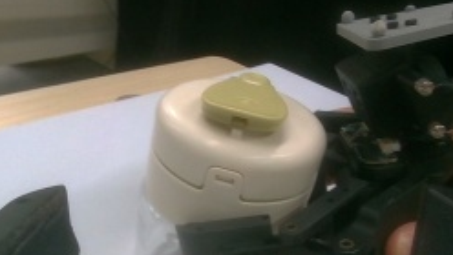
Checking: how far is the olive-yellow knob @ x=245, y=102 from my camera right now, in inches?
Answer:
That's 6.1 inches.
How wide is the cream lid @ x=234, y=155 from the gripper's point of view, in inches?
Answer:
roughly 2.9 inches
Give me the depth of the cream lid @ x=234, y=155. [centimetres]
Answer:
Close to 15.2 centimetres.
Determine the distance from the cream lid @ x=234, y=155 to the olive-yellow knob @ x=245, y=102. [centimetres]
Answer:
I get 2.2 centimetres.
